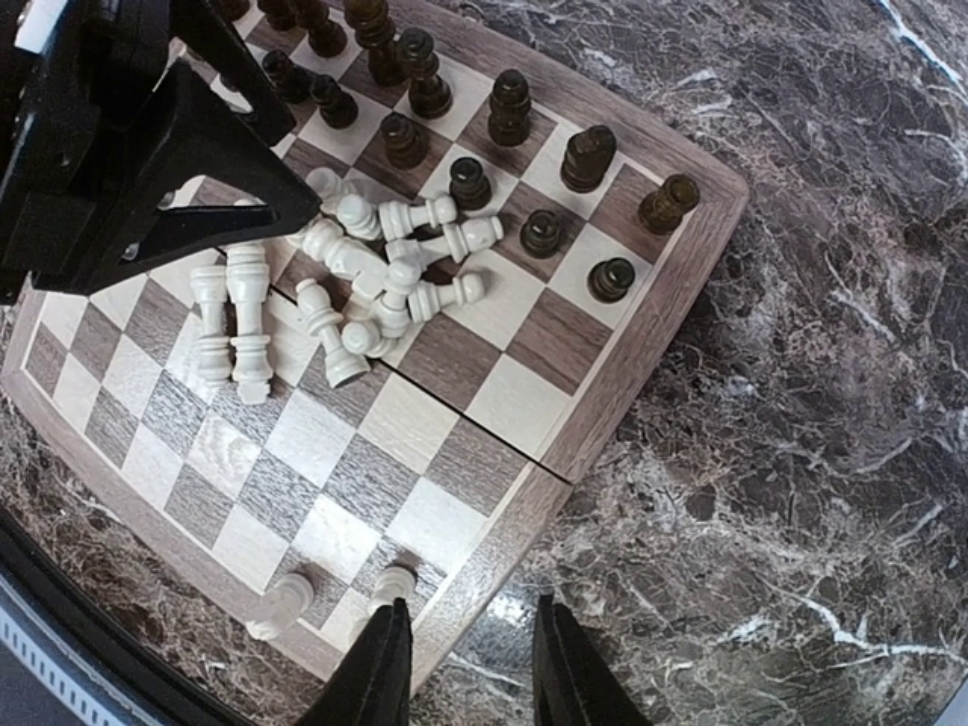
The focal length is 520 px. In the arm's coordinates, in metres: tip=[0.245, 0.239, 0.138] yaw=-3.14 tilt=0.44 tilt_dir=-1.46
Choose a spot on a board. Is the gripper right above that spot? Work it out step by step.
Board: at (434, 465)
Where the gripper would land: (486, 498)
Error right in the image ≈ -0.019 m
Error up in the image ≈ 0.013 m
Image right, in the arm's axes = (cos(yaw), sin(yaw)) = (cos(-3.14), sin(-3.14)) = (-1.000, -0.002)
Image up, in the arm's axes = (-sin(yaw), cos(yaw)) = (0.002, -1.000)
Move = error right × image right + error up × image up = -0.019 × (-1.000, -0.002) + 0.013 × (0.002, -1.000) = (0.019, -0.013) m
Target = tip + move = (0.245, 0.239) + (0.019, -0.013) = (0.264, 0.226) m
Length of the move = √(0.019² + (-0.013)²) = 0.023 m
Lined up (within 0.02 m)? 0.023 ≥ 0.02, so no
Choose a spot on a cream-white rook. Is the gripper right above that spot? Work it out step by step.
Cream-white rook: at (209, 288)
Where the gripper would land: (486, 498)
Error right in the image ≈ -0.108 m
Error up in the image ≈ 0.082 m
Image right, in the arm's axes = (cos(yaw), sin(yaw)) = (cos(-3.14), sin(-3.14)) = (-1.000, -0.002)
Image up, in the arm's axes = (-sin(yaw), cos(yaw)) = (0.002, -1.000)
Move = error right × image right + error up × image up = -0.108 × (-1.000, -0.002) + 0.082 × (0.002, -1.000) = (0.108, -0.082) m
Target = tip + move = (0.245, 0.239) + (0.108, -0.082) = (0.353, 0.157) m
Length of the move = √(0.108² + (-0.082)²) = 0.136 m
Lined up (within 0.02 m)? 0.136 ≥ 0.02, so no
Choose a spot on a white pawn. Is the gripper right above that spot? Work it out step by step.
White pawn: at (344, 366)
Where the gripper would land: (486, 498)
Error right in the image ≈ -0.050 m
Error up in the image ≈ 0.051 m
Image right, in the arm's axes = (cos(yaw), sin(yaw)) = (cos(-3.14), sin(-3.14)) = (-1.000, -0.002)
Image up, in the arm's axes = (-sin(yaw), cos(yaw)) = (0.002, -1.000)
Move = error right × image right + error up × image up = -0.050 × (-1.000, -0.002) + 0.051 × (0.002, -1.000) = (0.050, -0.051) m
Target = tip + move = (0.245, 0.239) + (0.050, -0.051) = (0.295, 0.188) m
Length of the move = √(0.050² + (-0.051)²) = 0.071 m
Lined up (within 0.02 m)? 0.071 ≥ 0.02, so no
